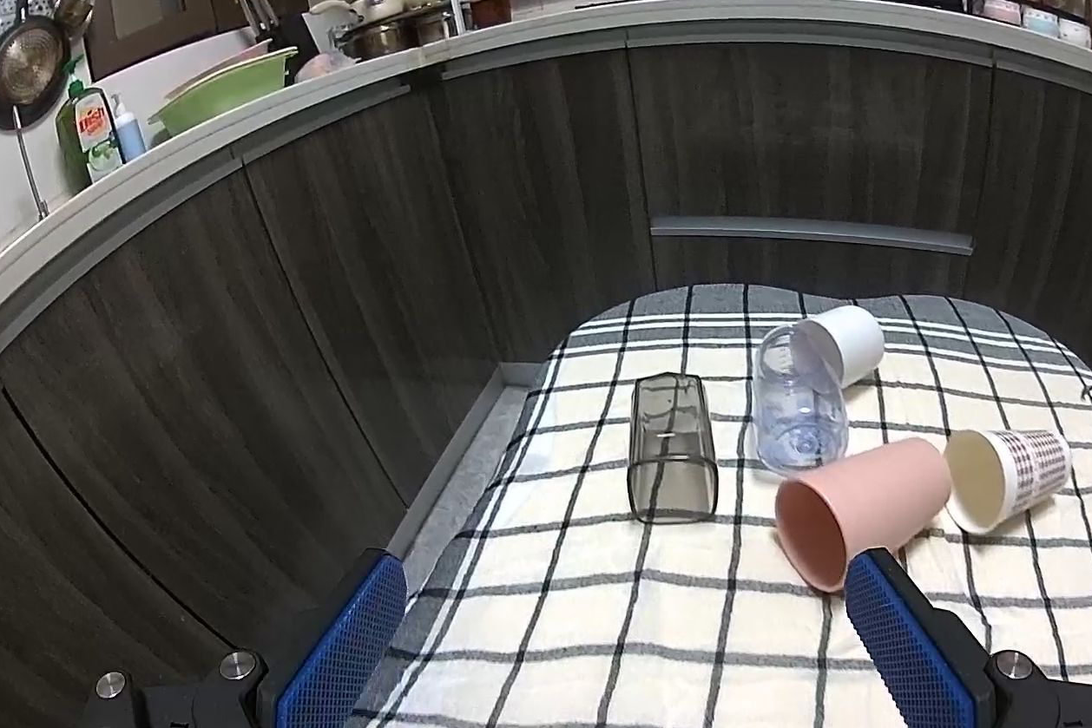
<question>Across, is the smoky square tumbler near (671, 450) bigger than 20 millimeters? True or false?</question>
<answer>True</answer>
<question>how long is the smoky square tumbler near (671, 450)</question>
<answer>105 millimeters</answer>
<question>Straight-line distance, the pink cup near (861, 507) to the checked cloth near (631, 680)?</question>
<answer>160 millimeters</answer>
<question>Which one is deeper in the image, the plaid paper cup near (1009, 476) or the white cup near (845, 344)?</question>
<answer>The white cup</answer>
